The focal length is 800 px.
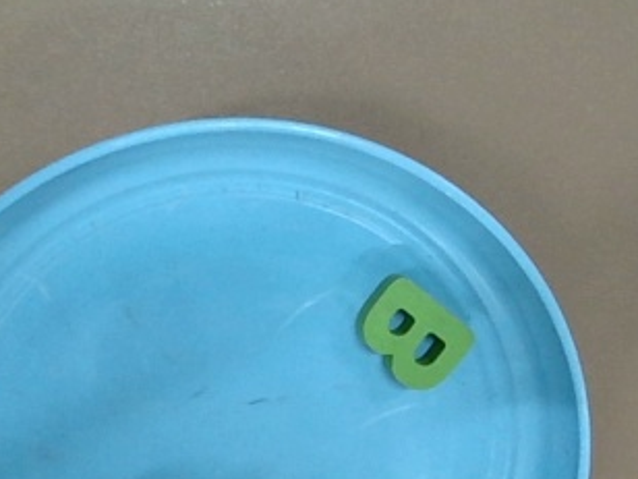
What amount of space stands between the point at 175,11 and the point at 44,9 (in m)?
0.033

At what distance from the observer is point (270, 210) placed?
0.714 ft

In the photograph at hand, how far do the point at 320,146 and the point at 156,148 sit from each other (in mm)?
41

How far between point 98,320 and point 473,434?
114mm

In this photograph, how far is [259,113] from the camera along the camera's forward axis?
22.1 cm

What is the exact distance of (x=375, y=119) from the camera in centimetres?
22.6

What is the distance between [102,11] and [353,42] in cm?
6.7

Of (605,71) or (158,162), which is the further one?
(605,71)

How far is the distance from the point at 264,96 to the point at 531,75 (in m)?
0.076

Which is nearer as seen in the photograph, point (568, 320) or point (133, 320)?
point (133, 320)

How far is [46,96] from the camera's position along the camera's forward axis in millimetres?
212

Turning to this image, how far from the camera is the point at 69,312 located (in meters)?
0.217

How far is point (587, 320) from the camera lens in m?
0.245

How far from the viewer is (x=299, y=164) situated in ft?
0.693

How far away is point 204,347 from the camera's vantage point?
224 millimetres

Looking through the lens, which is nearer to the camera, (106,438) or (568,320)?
(106,438)

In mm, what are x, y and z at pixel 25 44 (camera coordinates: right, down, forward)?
(-76, -50, 209)

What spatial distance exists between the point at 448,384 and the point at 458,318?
0.022 meters

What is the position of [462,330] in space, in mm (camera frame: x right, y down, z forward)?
(41, 26, 226)

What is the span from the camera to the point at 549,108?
0.764 feet

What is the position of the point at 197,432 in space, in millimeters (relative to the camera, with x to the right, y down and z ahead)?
(-35, 55, 228)
